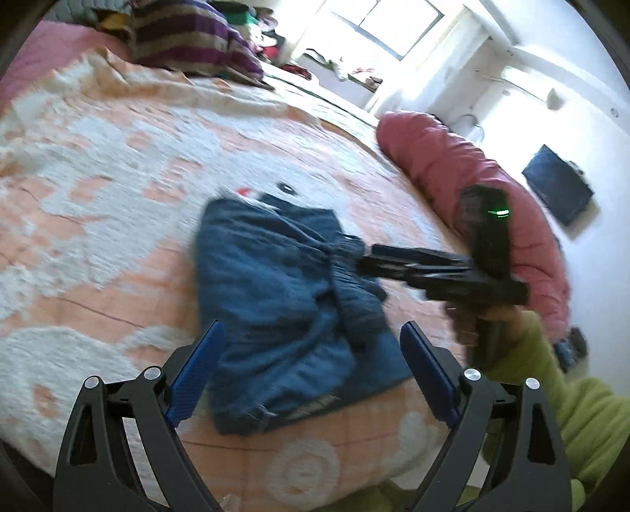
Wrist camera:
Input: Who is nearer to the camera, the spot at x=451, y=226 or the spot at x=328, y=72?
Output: the spot at x=451, y=226
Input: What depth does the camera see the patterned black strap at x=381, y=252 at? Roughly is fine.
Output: There isn't a patterned black strap in this view.
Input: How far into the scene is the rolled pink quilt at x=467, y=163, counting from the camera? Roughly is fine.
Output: 60 cm
